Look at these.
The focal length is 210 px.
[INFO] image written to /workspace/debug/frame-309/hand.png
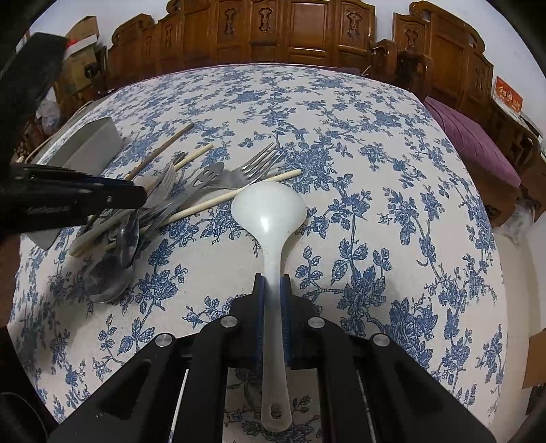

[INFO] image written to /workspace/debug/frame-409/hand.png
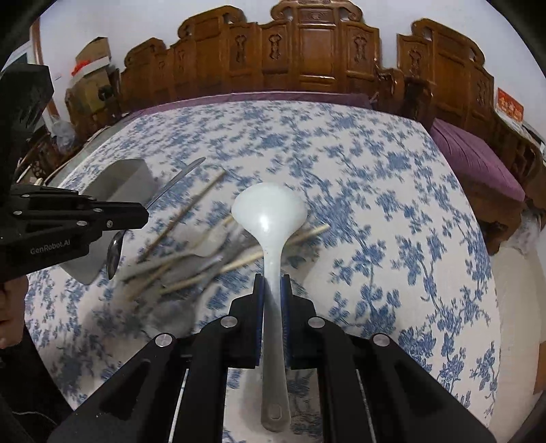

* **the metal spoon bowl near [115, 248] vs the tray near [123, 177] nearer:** The metal spoon bowl.
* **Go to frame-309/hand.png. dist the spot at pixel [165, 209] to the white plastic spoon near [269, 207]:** 9.3cm.
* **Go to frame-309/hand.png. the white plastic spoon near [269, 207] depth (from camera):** 14.4cm.
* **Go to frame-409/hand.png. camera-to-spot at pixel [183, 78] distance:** 113.1cm.
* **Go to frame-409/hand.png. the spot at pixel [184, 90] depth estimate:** 118.5cm.
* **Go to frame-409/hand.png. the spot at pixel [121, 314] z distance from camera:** 17.4cm.
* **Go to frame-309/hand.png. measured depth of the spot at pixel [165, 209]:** 16.5cm.
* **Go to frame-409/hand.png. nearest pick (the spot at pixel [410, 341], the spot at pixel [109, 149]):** The spot at pixel [410, 341].
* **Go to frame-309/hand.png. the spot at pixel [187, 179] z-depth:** 19.0cm.
